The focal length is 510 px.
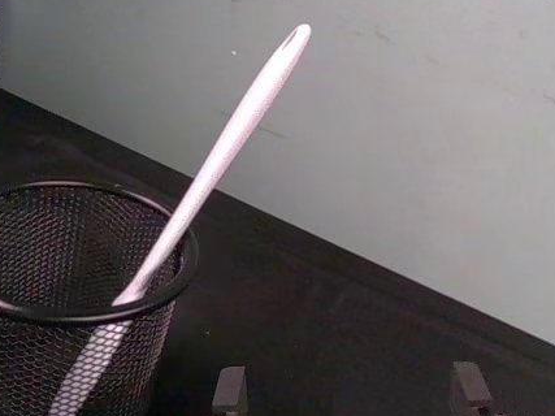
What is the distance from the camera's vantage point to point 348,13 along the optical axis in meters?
0.66

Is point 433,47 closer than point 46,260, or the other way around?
point 46,260

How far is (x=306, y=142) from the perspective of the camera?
2.460ft

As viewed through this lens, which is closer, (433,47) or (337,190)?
(433,47)

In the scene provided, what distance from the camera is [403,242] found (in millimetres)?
755

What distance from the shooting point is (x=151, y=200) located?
0.23 m

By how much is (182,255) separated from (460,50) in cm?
53.8

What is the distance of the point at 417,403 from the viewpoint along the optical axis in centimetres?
31.7

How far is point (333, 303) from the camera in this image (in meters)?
0.37

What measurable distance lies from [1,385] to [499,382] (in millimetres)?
300

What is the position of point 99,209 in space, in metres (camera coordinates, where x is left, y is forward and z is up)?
(0.079, 0.234, -0.001)

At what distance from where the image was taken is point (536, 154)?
638 mm

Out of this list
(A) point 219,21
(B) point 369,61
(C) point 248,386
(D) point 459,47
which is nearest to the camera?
(C) point 248,386

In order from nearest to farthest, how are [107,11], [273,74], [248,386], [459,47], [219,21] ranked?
[273,74]
[248,386]
[459,47]
[219,21]
[107,11]

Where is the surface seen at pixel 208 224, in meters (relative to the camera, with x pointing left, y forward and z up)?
(0.055, 0.416, -0.013)

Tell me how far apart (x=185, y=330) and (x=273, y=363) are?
5.9 centimetres

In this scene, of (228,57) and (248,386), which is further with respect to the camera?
(228,57)

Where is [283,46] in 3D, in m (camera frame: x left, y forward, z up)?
(-0.003, 0.212, 0.068)

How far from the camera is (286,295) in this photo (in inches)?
14.58

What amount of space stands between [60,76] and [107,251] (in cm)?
72.7

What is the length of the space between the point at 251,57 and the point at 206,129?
0.14m

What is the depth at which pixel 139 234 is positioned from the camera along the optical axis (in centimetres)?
23.7

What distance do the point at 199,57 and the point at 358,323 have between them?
53.0 cm
